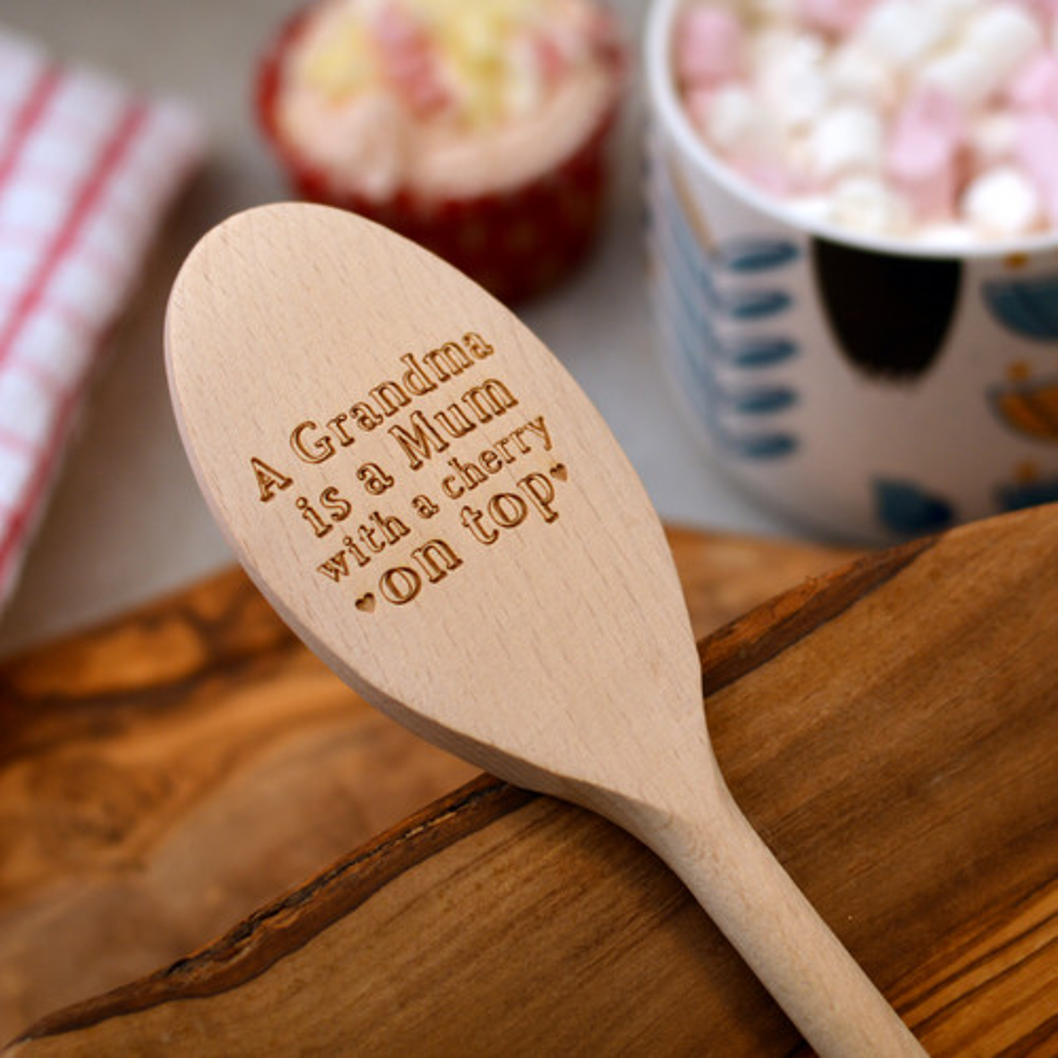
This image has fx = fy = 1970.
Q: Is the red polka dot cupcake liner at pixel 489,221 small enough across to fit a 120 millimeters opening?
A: Yep
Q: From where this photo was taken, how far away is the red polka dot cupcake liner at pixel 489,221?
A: 0.362 meters
